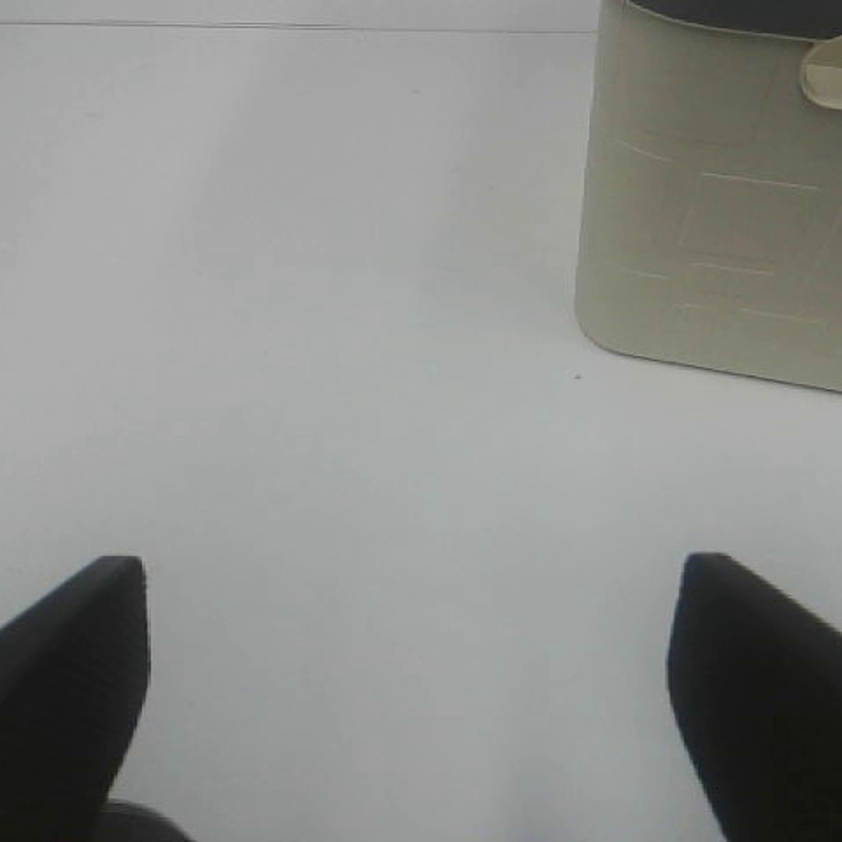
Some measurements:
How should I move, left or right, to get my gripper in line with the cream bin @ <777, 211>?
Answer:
Right
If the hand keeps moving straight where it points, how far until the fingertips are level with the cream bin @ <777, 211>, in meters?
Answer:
0.260 meters
